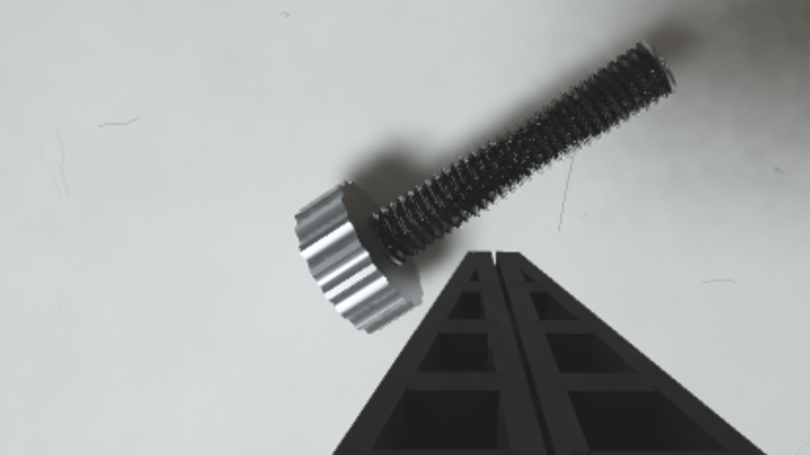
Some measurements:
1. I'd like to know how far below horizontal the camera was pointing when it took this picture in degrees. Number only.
77
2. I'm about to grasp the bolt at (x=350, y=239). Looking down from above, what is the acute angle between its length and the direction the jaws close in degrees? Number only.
34
